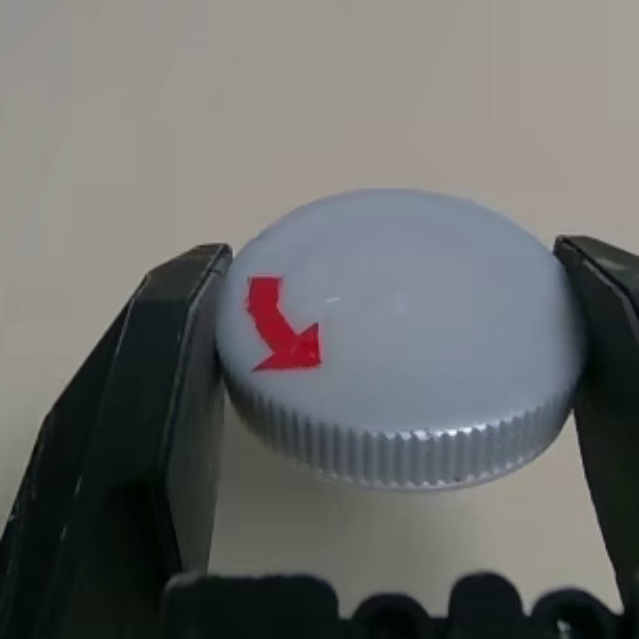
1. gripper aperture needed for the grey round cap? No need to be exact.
Best guess: 2 in.
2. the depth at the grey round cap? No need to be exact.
Estimated at 4 in.
